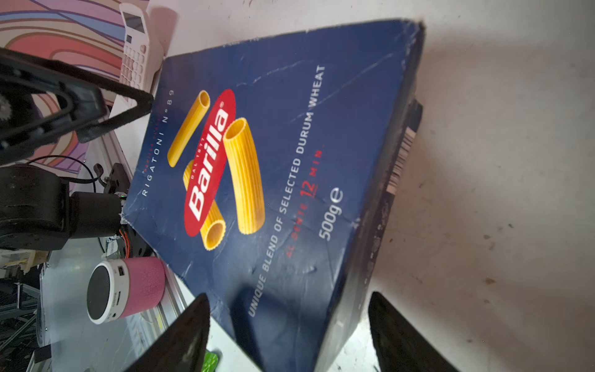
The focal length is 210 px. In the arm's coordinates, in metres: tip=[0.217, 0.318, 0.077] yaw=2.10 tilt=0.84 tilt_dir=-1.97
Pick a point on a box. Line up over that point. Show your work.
Box: at (273, 161)
Where the gripper would land: (283, 304)
Offset right in the image ~ 0.000 m
Offset up in the image ~ 0.060 m
Image right, in the arm's axes = (cos(yaw), sin(yaw)) = (cos(2.10), sin(2.10)) = (-0.505, 0.863)
Image up, in the arm's axes = (-sin(yaw), cos(yaw)) = (-0.863, -0.505)
Move = offset right * image right + offset up * image up = 0.000 * (-0.505, 0.863) + 0.060 * (-0.863, -0.505) = (-0.052, -0.030) m
Target = tip + move = (0.217, 0.318) + (-0.052, -0.030) = (0.165, 0.288) m
Distance to move = sqrt((-0.052)**2 + (-0.030)**2) = 0.060 m
Lined up before moving (within 0.02 m)? 0.060 >= 0.02, so no
